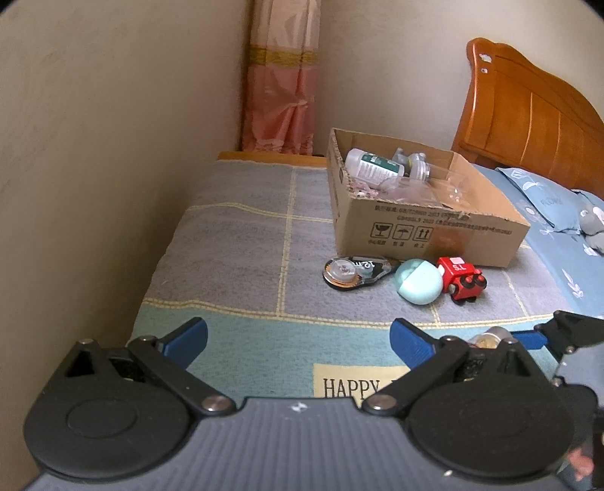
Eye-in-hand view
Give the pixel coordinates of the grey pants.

I can't see the grey pants here.

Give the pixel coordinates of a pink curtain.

[281, 87]

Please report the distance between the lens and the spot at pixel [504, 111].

88.2 cm

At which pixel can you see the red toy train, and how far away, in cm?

[462, 277], 26.3 cm

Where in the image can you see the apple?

I don't see the apple anywhere in the frame.

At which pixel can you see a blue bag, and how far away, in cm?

I don't see the blue bag anywhere in the frame.

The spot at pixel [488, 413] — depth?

4.5 cm

